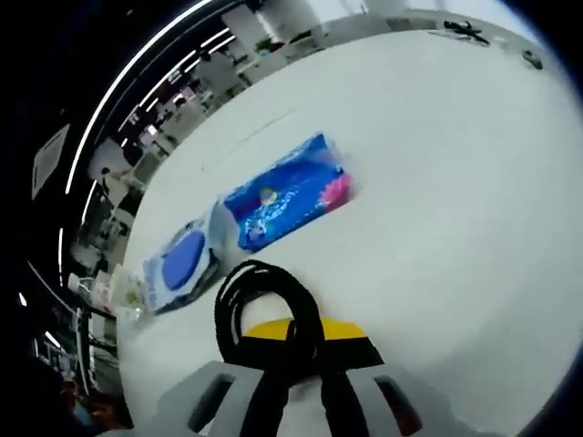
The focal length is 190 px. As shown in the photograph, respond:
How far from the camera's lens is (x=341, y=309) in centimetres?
13.1

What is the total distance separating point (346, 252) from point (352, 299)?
38 mm

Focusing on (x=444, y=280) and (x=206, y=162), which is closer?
(x=444, y=280)

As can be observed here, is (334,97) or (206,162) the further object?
(206,162)

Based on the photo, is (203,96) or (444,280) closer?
(444,280)

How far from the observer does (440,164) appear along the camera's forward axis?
142 mm

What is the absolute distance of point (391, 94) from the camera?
0.23 metres

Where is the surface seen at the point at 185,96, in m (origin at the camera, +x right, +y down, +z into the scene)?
(-1.774, -2.033, 2.088)

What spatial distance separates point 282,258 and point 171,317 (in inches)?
7.93

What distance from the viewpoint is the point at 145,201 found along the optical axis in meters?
0.65

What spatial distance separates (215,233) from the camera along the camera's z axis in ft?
0.68

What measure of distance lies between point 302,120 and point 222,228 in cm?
21.4

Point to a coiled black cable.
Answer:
(264, 305)

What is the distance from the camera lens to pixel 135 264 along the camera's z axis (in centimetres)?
39.2

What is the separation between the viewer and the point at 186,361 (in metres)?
0.17

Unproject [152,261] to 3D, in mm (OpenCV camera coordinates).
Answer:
(-266, 61, 271)

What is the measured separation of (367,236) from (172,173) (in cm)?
68.1

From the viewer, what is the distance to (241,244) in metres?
0.19
